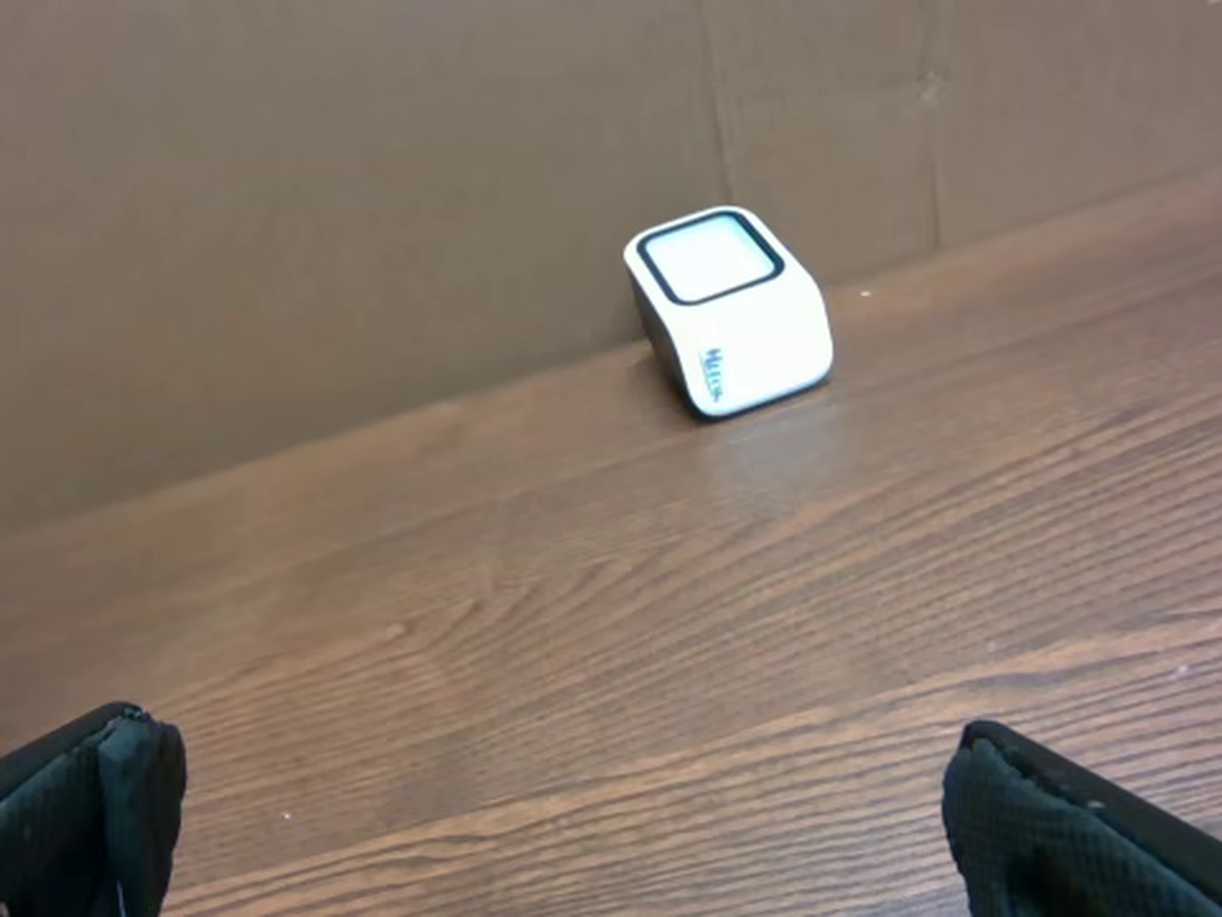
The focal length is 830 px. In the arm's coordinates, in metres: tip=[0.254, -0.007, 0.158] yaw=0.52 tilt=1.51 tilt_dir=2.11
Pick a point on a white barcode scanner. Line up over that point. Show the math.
White barcode scanner: pixel (729, 296)
Where the gripper would land: below the picture
Error right in the picture ≈ 0.077 m
Error up in the picture ≈ 0.394 m
Picture right, in the arm's axes = (cos(yaw), sin(yaw)) = (cos(0.52), sin(0.52)) = (0.868, 0.497)
Picture up, in the arm's axes = (-sin(yaw), cos(yaw)) = (-0.497, 0.868)
Move = error right × picture right + error up × picture up = 0.077 × (0.868, 0.497) + 0.394 × (-0.497, 0.868) = (-0.129, 0.380) m
Target = tip + move = (0.254, -0.007) + (-0.129, 0.380) = (0.125, 0.373) m
Length of the move = √((-0.129)² + 0.380²) = 0.401 m
Lined up before the move (within 0.02 m)? 0.401 ≥ 0.02, so no
